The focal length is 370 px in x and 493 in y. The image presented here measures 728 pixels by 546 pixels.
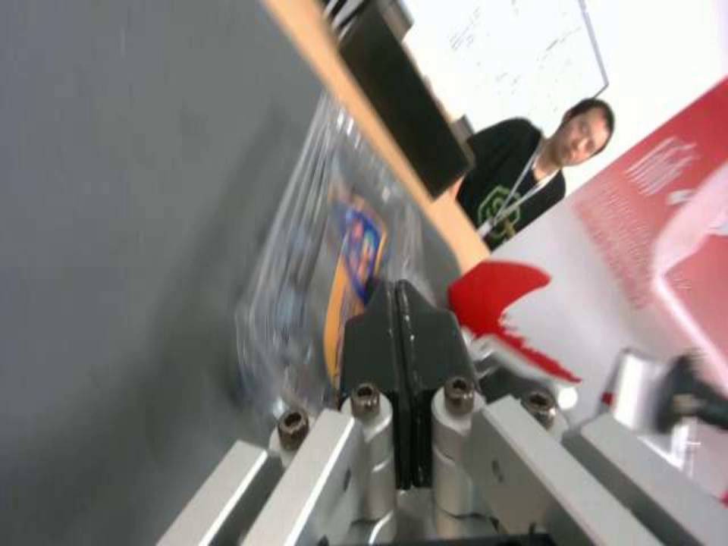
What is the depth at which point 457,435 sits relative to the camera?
0.297ft

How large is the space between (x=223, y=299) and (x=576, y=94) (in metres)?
3.01

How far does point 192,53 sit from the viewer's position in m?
0.21

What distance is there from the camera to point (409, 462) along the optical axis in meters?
0.10

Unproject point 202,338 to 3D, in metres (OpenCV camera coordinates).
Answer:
(-0.060, 0.017, 0.137)

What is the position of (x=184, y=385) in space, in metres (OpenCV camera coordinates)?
(-0.060, 0.027, 0.123)

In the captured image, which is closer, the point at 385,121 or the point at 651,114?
the point at 385,121

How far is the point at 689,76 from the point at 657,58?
0.29 meters

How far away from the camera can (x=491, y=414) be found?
0.273 feet

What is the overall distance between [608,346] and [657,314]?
0.04 meters

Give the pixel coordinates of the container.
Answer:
[318, 249]

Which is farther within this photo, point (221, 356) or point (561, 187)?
point (561, 187)

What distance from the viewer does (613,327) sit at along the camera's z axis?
0.922 feet

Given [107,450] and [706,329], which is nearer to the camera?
[107,450]

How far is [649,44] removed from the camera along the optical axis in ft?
7.92

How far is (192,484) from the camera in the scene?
0.365 feet

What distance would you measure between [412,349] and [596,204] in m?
0.29

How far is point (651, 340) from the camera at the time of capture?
0.859 ft
